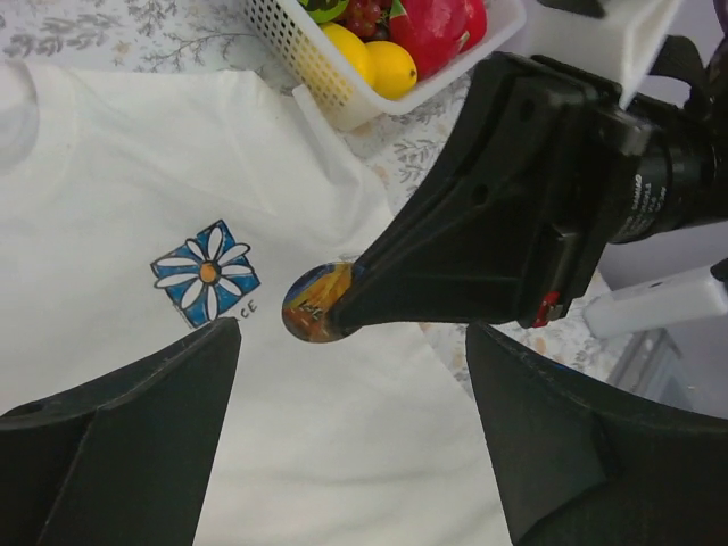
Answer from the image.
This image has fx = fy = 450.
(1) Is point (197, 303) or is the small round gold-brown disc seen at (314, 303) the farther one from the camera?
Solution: point (197, 303)
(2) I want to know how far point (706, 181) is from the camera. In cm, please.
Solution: 18.7
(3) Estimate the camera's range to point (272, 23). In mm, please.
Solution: 450
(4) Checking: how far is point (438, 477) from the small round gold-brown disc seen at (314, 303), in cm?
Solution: 32.9
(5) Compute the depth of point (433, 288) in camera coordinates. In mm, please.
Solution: 197
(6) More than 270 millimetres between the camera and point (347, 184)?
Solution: yes
